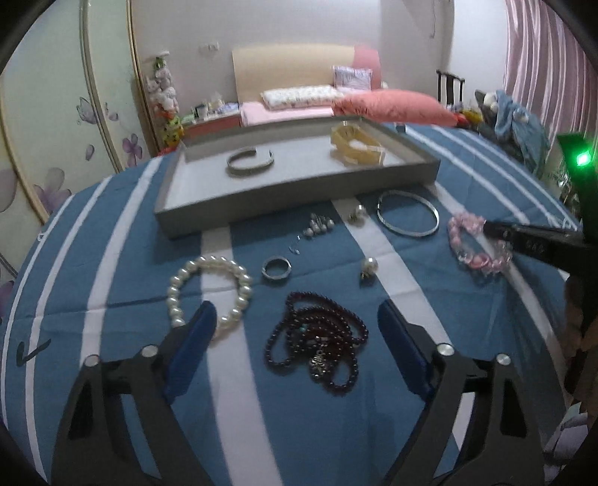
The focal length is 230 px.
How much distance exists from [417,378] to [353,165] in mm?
268

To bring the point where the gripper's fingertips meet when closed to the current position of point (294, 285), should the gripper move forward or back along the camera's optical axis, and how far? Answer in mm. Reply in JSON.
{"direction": "forward", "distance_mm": 33}

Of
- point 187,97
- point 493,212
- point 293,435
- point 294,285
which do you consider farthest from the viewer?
point 187,97

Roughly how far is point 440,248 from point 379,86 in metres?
2.51

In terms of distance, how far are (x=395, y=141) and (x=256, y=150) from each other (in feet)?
0.71

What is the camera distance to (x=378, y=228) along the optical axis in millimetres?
201

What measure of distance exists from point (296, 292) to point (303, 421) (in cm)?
8.6

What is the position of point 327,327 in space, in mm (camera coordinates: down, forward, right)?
(53, 139, 19)

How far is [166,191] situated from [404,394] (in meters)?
0.28

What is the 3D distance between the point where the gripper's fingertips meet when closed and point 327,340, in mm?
29

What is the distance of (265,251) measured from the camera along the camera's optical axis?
0.19 metres

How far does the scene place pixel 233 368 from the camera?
122 millimetres

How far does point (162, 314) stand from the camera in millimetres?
146

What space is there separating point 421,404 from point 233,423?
0.363 ft

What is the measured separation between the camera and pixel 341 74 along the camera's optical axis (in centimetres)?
170.8

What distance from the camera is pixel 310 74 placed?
173.1cm

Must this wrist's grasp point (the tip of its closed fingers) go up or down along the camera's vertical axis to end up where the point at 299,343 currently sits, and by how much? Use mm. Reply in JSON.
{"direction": "down", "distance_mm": 25}

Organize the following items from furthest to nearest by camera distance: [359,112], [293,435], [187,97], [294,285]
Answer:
[187,97]
[359,112]
[294,285]
[293,435]

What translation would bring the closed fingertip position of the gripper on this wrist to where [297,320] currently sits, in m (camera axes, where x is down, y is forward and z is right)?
(0.014, 0.010, 0.000)

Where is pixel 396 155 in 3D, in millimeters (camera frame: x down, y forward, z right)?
(-134, 307, 149)

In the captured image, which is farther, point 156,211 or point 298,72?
point 298,72

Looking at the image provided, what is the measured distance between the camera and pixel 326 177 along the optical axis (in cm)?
20.6

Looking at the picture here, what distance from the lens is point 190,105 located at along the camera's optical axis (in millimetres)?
1685

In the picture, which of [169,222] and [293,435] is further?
[169,222]

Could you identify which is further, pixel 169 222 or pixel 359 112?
pixel 359 112

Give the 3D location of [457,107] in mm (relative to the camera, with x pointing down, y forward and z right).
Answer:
(-1438, 1663, 1684)

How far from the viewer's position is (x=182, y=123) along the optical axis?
5.166ft
